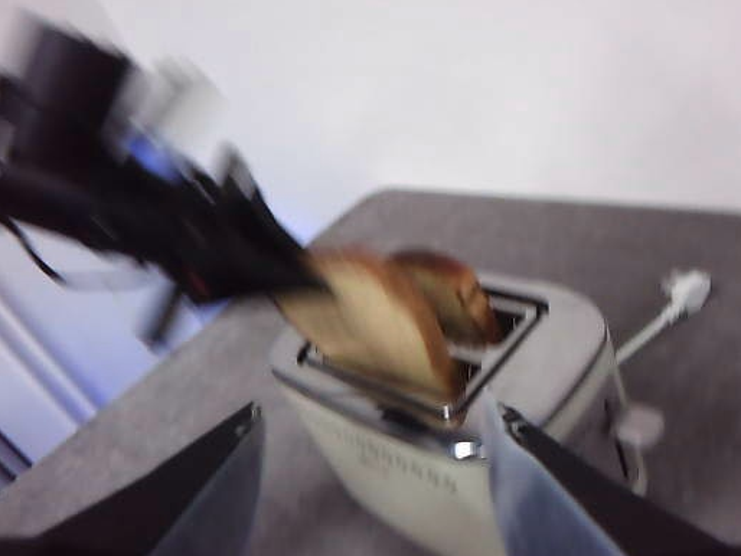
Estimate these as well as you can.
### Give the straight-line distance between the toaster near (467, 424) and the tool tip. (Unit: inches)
10.4 in

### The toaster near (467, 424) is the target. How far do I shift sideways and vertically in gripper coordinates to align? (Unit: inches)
right: 2.0 in, then down: 5.3 in

